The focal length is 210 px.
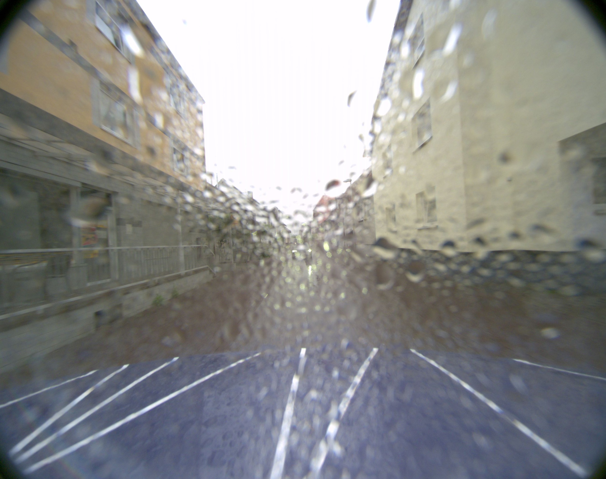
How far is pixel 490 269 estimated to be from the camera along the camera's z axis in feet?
17.9

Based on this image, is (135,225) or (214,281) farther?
(214,281)

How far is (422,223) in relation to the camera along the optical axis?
7663 millimetres

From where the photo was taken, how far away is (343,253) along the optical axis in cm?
2294

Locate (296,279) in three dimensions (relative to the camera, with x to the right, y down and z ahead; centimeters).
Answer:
(-32, 160, 896)

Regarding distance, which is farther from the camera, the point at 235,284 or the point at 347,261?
the point at 347,261

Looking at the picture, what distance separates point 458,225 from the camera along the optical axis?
565cm

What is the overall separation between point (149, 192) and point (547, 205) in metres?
10.1

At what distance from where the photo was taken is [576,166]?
425cm

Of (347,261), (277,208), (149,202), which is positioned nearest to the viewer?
(149,202)

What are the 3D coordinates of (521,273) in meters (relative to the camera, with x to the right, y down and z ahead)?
(5.45, 0.78, 5.33)

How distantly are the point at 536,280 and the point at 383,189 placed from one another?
7056 mm

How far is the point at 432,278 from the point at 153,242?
982 cm

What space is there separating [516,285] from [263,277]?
27.7 feet

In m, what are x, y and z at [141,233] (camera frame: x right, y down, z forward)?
(-5.41, -0.28, 7.09)

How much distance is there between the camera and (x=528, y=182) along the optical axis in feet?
16.1

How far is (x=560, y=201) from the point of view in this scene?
4291mm

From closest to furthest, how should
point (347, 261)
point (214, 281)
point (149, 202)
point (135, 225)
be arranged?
1. point (135, 225)
2. point (149, 202)
3. point (214, 281)
4. point (347, 261)

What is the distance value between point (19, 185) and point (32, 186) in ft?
1.94

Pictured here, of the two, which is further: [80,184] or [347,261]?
[347,261]

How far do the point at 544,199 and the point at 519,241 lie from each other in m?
1.09

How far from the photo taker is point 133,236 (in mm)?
6572

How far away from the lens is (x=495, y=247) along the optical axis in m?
5.30
